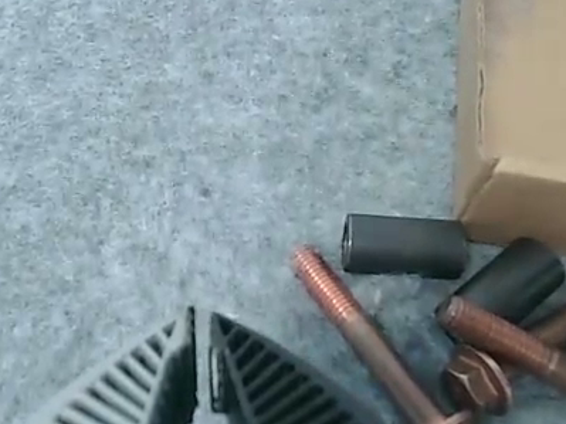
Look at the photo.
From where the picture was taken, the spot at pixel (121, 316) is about 18.1 centimeters away.
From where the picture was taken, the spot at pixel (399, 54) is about 22.8 centimeters away.
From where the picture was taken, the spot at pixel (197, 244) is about 19.2 centimeters away.
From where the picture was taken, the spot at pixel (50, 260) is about 19.1 centimeters away.
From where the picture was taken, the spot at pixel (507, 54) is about 22.9 centimeters away.
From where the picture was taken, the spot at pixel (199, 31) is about 23.4 centimeters away.
